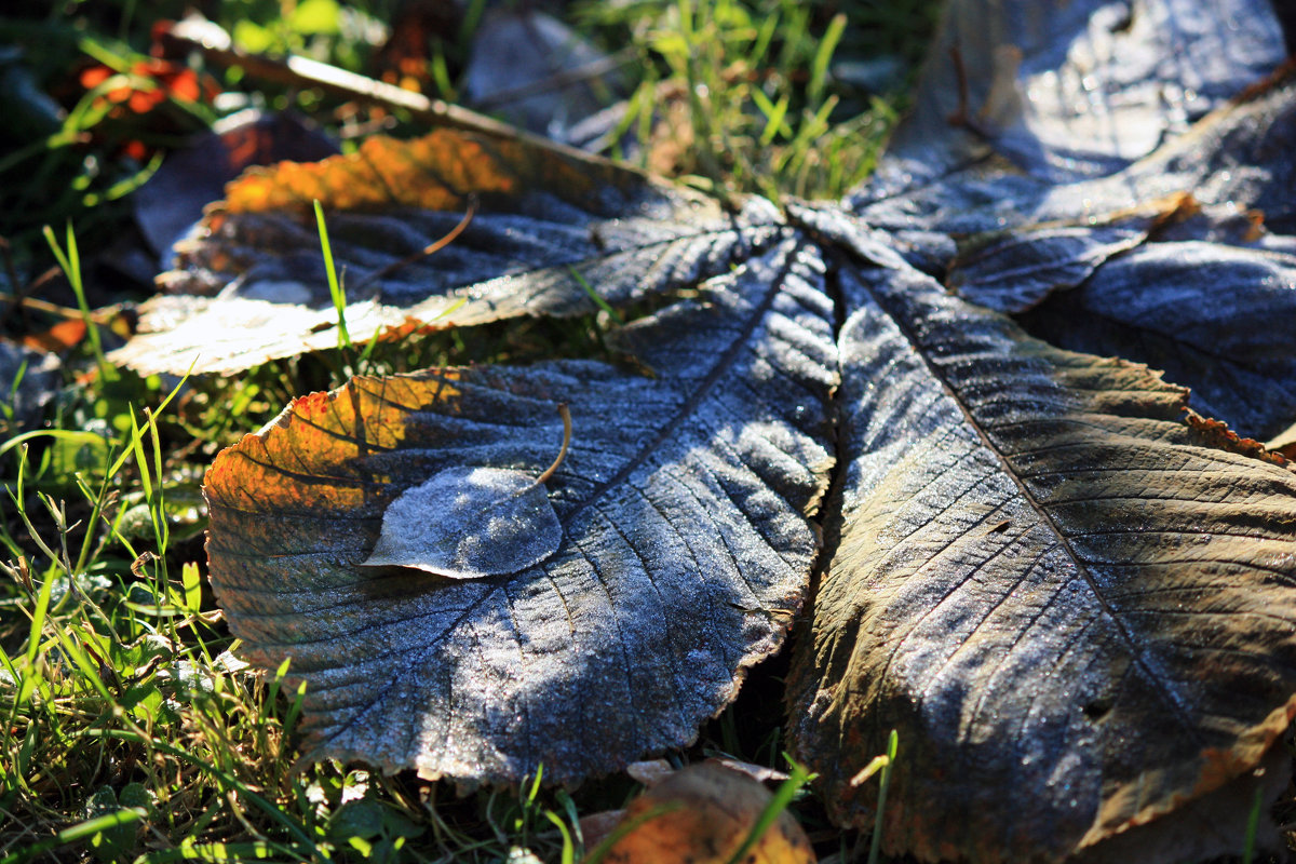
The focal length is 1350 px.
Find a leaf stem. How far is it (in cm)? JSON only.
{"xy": [564, 443], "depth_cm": 19.5}
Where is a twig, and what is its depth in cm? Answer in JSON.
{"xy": [341, 84], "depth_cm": 29.6}
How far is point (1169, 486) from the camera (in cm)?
18.1
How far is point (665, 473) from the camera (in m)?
0.20
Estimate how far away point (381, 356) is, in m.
0.23
